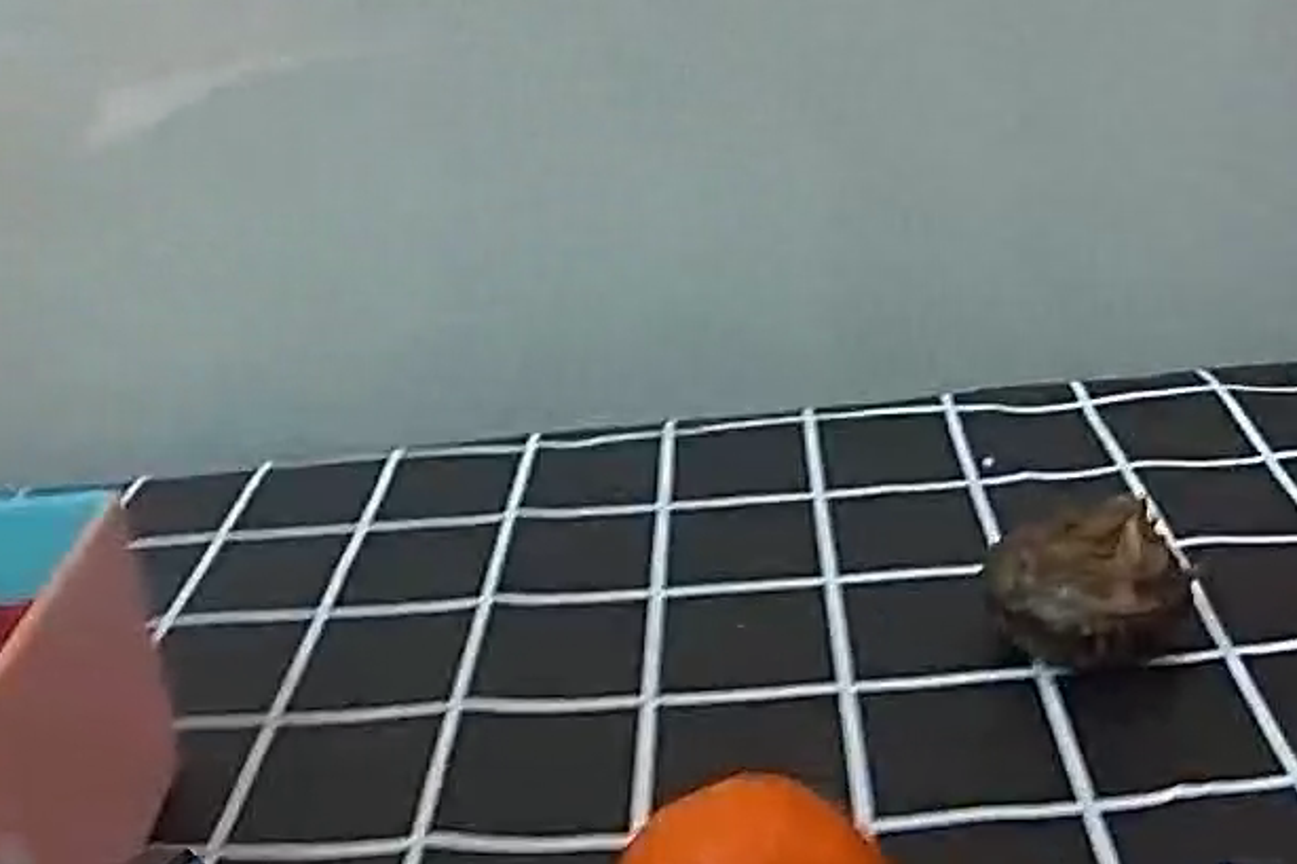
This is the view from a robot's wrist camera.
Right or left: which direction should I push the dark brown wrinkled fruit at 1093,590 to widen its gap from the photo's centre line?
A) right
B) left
A
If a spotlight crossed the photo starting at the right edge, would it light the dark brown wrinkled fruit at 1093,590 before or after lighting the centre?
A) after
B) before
B
